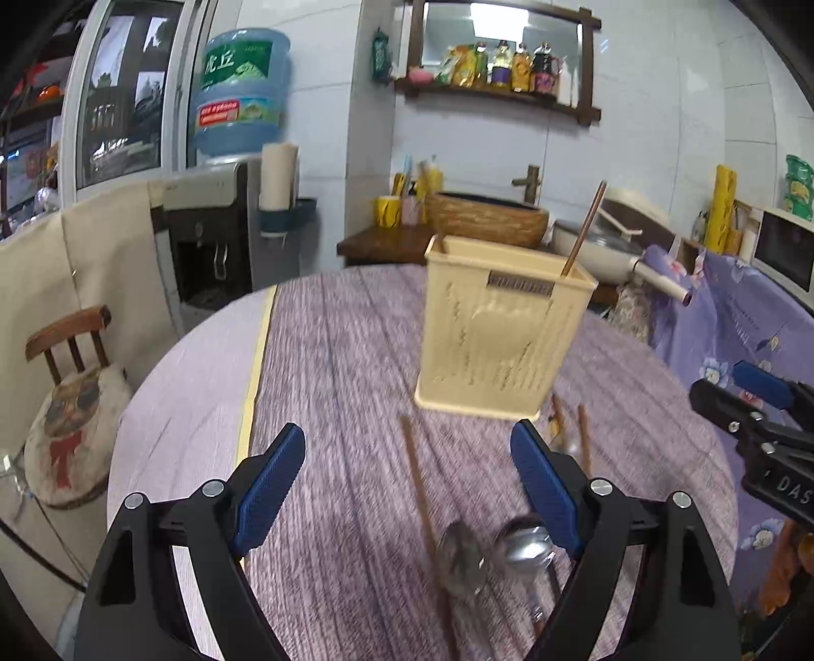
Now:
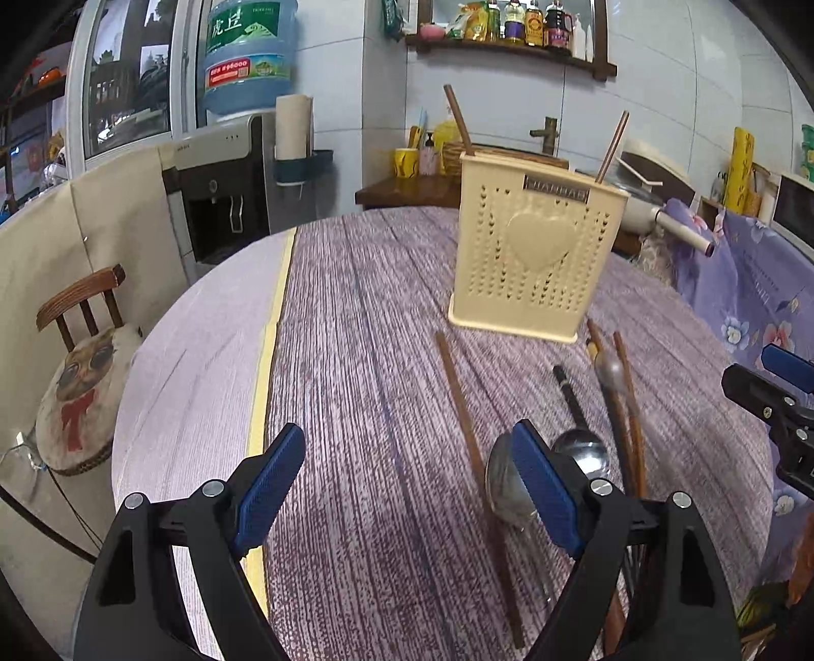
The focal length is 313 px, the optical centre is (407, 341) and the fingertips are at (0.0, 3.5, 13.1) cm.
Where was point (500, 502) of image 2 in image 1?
[450, 578]
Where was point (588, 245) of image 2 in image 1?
[551, 335]
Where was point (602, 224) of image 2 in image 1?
[566, 315]
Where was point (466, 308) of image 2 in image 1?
[431, 392]
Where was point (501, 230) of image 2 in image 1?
[465, 323]
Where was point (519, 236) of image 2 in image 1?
[482, 329]
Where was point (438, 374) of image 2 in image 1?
[401, 458]
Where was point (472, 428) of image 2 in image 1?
[428, 512]
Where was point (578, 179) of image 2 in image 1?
[543, 273]
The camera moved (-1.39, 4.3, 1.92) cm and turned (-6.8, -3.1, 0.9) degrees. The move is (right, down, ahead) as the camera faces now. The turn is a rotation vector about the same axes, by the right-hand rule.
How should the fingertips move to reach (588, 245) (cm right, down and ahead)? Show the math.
Same point in image 1: (551, 335)
Lens distortion: too large to triangulate
Depth by eye ≈ 21.5 cm
Right of the camera ≈ 14.7 cm
Down from the camera ≈ -7.8 cm
From the fingertips = (right, down, depth) - fingertips = (14.7, -7.8, 21.5) - (0.0, 3.5, 13.1) = (14.7, -11.3, 8.4) cm
Would the fingertips close on that exact spot? no
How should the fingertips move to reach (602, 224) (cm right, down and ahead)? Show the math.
Same point in image 1: (566, 315)
Lens distortion: too large to triangulate
Depth by eye ≈ 20.1 cm
Right of the camera ≈ 15.5 cm
Down from the camera ≈ -9.3 cm
From the fingertips = (right, down, depth) - fingertips = (15.5, -9.3, 20.1) - (0.0, 3.5, 13.1) = (15.5, -12.8, 7.0) cm
Would the fingertips close on that exact spot? no
